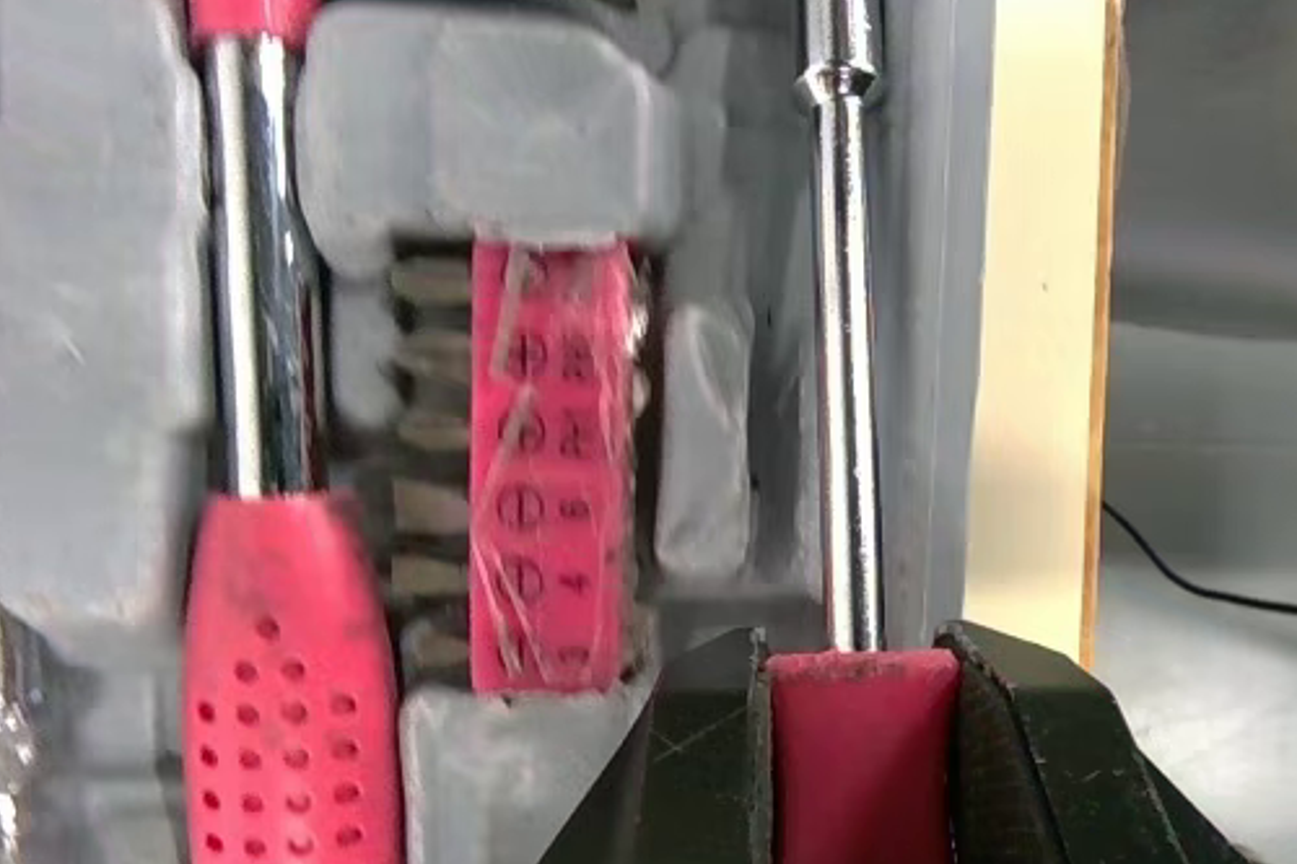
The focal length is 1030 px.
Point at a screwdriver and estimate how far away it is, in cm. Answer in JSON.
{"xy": [294, 766], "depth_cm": 10.8}
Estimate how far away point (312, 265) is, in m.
0.11
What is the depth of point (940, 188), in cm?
11.2
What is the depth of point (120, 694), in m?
0.11
